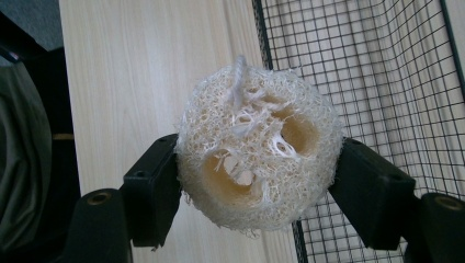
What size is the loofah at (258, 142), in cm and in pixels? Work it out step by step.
Real size ≈ 5.0 cm
Edges: (235, 228), (278, 73)
Apparent size = sqrt((278 - 235)^2 + (228 - 73)^2) = 161 px
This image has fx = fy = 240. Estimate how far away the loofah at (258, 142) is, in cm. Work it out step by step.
Distance from the camera = focal length * real size / apparent size = 240 * 5.0 / 161 = 7.5 cm
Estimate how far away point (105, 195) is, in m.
0.065
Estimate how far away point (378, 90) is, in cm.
26.3
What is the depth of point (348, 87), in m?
0.267
